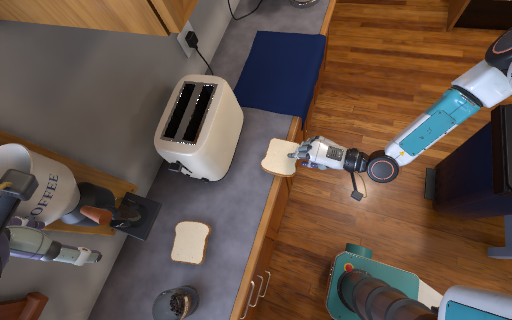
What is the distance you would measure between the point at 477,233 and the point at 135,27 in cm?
182.6

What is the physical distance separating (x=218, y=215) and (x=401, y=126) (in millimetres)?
1509

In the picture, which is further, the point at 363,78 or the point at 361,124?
the point at 363,78

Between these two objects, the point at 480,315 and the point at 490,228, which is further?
the point at 490,228

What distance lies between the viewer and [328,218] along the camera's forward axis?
4.892ft

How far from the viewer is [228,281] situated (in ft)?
2.04

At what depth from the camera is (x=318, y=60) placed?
83.2cm

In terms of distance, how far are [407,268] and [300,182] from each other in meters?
0.77

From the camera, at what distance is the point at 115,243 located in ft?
2.25

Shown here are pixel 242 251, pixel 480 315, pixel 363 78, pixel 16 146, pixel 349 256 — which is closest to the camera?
pixel 480 315

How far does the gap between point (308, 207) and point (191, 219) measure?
3.291ft

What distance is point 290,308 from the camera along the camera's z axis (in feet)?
4.43

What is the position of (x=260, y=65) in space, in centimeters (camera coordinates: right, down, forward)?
(1.7, -35.1, 86.9)

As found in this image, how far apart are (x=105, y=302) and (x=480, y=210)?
1.60m

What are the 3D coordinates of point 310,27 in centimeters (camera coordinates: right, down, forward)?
(20.9, -50.8, 89.7)

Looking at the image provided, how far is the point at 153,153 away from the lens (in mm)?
746

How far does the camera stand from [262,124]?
0.78m

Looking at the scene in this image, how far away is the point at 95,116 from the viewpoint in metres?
0.54

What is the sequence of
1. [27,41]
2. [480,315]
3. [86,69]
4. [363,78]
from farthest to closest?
[363,78]
[86,69]
[27,41]
[480,315]

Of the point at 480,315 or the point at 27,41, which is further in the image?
the point at 27,41

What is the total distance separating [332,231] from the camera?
1459mm

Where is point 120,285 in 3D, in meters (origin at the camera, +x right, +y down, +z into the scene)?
(-0.388, 0.359, 0.670)

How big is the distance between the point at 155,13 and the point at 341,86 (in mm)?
1817
